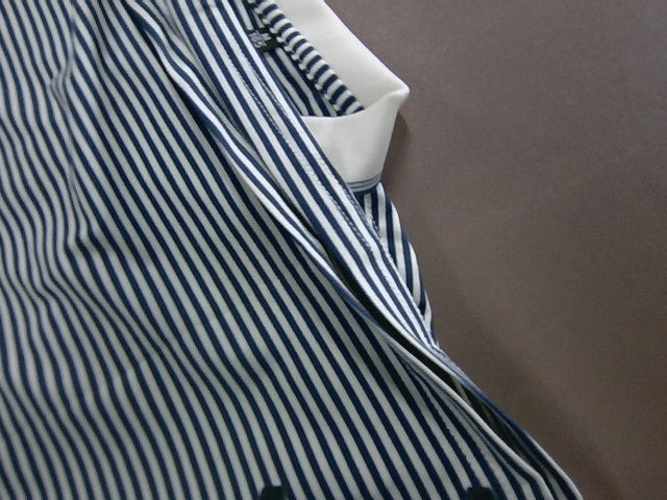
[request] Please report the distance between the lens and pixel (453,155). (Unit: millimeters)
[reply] 219 millimeters
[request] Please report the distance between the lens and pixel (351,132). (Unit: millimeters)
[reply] 213 millimeters
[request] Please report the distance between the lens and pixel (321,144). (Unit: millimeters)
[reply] 216 millimeters
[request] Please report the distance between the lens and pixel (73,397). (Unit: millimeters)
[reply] 205 millimeters
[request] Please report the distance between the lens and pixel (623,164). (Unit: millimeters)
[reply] 208 millimeters
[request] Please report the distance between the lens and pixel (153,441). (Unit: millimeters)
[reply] 200 millimeters
